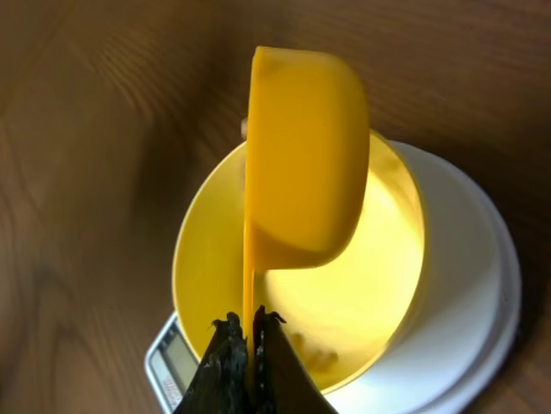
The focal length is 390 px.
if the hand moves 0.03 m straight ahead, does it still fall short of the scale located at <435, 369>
yes
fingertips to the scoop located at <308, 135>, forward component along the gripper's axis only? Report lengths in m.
0.016
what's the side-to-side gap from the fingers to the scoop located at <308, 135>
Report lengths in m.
0.016 to the right
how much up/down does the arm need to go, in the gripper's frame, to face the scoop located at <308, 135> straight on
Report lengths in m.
0.050 up
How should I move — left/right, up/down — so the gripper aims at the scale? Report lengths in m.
0.078 to the right; 0.048 down
